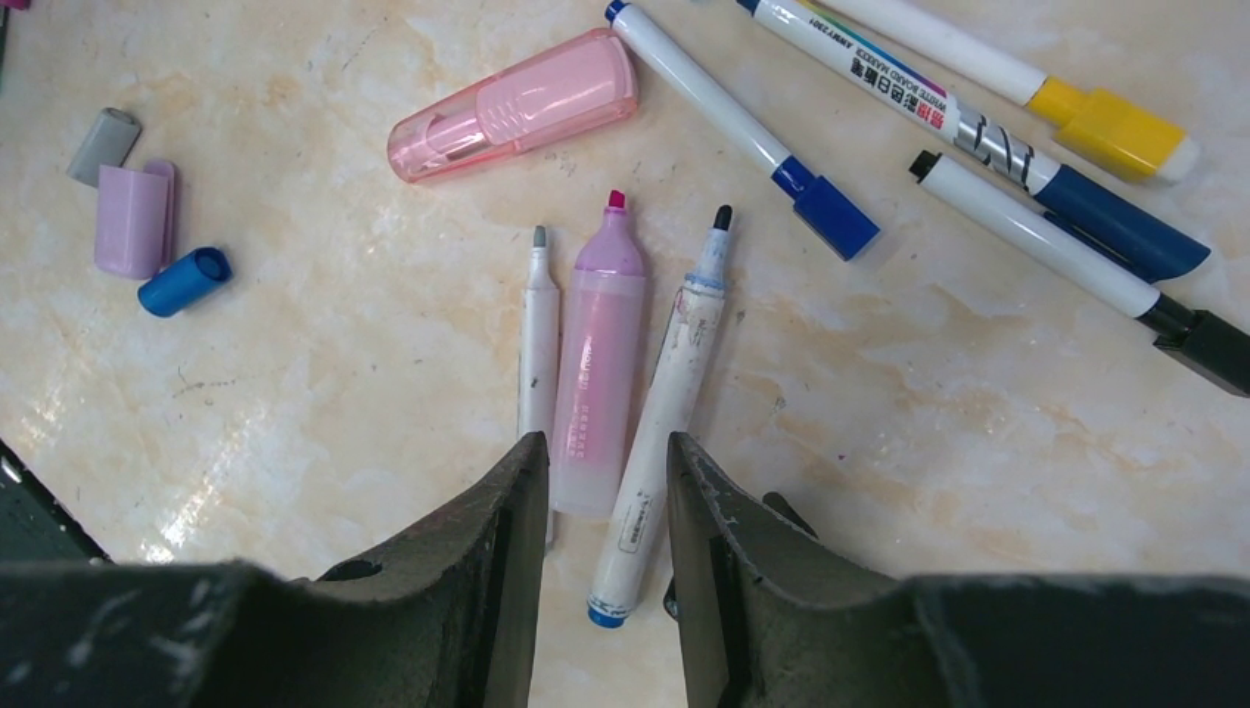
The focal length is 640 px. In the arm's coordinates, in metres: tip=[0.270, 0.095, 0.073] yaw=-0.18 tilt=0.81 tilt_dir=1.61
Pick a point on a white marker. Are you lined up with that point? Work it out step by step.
White marker: at (687, 342)
Spot straight below the gripper: (647, 412)
Error right in the image ≈ 0.012 m
Error up in the image ≈ 0.022 m
Image right, in the arm's axes = (cos(yaw), sin(yaw)) = (cos(-0.18), sin(-0.18)) = (0.984, -0.179)
Image up, in the arm's axes = (-sin(yaw), cos(yaw)) = (0.179, 0.984)
Move = error right · image right + error up · image up = 0.012 · (0.984, -0.179) + 0.022 · (0.179, 0.984) = (0.016, 0.019) m
Target = tip + move = (0.270, 0.095) + (0.016, 0.019) = (0.286, 0.114) m
Length of the move = √(0.016² + 0.019²) = 0.025 m
Lined up (within 0.02 m)? 0.025 ≥ 0.02, so no
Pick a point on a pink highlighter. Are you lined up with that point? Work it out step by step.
Pink highlighter: at (566, 92)
Spot straight below the gripper: (647, 412)
Error right in the image ≈ -0.025 m
Error up in the image ≈ 0.096 m
Image right, in the arm's axes = (cos(yaw), sin(yaw)) = (cos(-0.18), sin(-0.18)) = (0.984, -0.179)
Image up, in the arm's axes = (-sin(yaw), cos(yaw)) = (0.179, 0.984)
Move = error right · image right + error up · image up = -0.025 · (0.984, -0.179) + 0.096 · (0.179, 0.984) = (-0.007, 0.099) m
Target = tip + move = (0.270, 0.095) + (-0.007, 0.099) = (0.263, 0.194) m
Length of the move = √((-0.007)² + 0.099²) = 0.099 m
Lined up (within 0.02 m)? 0.099 ≥ 0.02, so no
